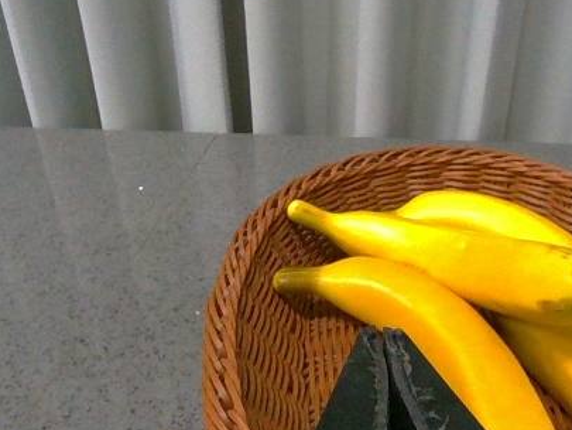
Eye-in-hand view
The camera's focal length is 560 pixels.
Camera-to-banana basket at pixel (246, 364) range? In camera coordinates, the banana basket at pixel (246, 364) has a depth of 255 mm.
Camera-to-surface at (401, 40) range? In camera coordinates, the surface at (401, 40) has a depth of 585 mm.
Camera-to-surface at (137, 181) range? In camera coordinates, the surface at (137, 181) has a depth of 536 mm.
